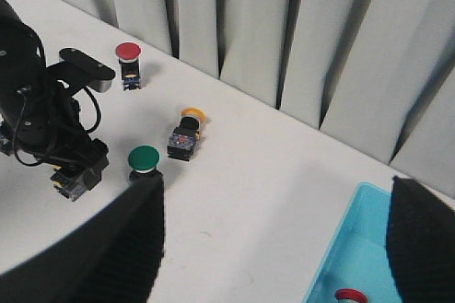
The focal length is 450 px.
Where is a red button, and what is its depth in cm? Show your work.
Position in the image: (128, 51)
Edges: (115, 51), (140, 51)
Apparent size = 140 − 115 = 25 px
Physical size ≈ 3.8 cm
Depth = focal length × physical size / apparent size = 450 × 3.8 / 25 = 68.4 cm
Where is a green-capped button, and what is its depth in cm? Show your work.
Position in the image: (143, 157)
Edges: (128, 158), (158, 158)
Apparent size = 158 − 128 = 30 px
Physical size ≈ 3.8 cm
Depth = focal length × physical size / apparent size = 450 × 3.8 / 30 = 57.0 cm
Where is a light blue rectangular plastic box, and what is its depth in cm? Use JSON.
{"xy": [355, 263], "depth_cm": 59.6}
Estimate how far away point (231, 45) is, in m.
0.748
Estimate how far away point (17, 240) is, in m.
0.562
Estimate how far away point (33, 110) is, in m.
0.419
